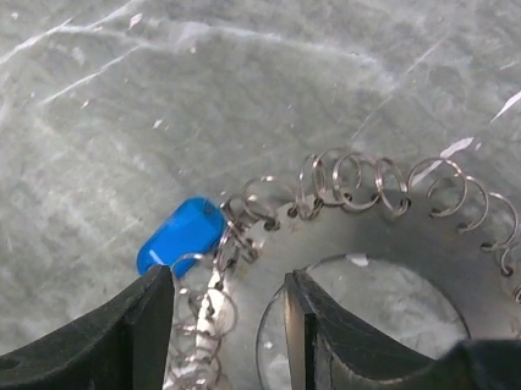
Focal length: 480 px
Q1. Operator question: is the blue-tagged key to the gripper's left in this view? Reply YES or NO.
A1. YES

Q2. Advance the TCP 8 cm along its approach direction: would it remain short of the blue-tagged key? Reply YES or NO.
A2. NO

